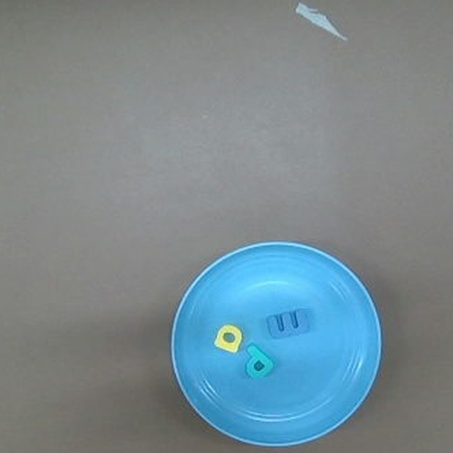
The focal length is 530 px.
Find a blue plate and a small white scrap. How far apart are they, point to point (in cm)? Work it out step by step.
Blue plate: at (274, 339), depth ≈ 51.4 cm
Small white scrap: at (306, 11), depth ≈ 48.2 cm
Difference in the image plane ≈ 30.4 cm
Depth difference = 51.4 - 48.2 = 3.2 cm
Total distance = √(difference in the image plane² + depth difference²) = √(30.4² + 3.2²) = 30.6 cm
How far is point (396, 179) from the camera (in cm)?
50.0
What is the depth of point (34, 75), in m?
0.492
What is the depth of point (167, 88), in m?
0.492
